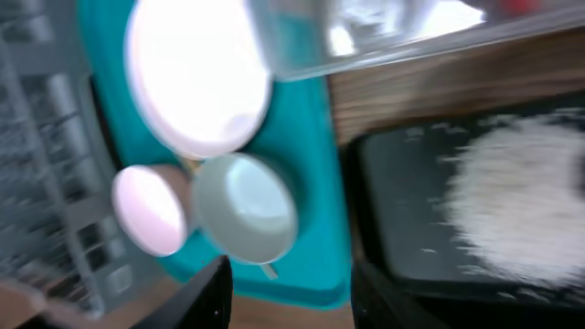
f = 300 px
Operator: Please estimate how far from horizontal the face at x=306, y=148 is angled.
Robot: Approx. 0 deg.
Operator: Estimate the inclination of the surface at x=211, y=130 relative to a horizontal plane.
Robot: Approx. 7 deg.
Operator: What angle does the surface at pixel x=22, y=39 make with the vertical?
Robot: Approx. 2 deg.
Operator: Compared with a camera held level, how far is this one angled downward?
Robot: Approx. 58 deg.
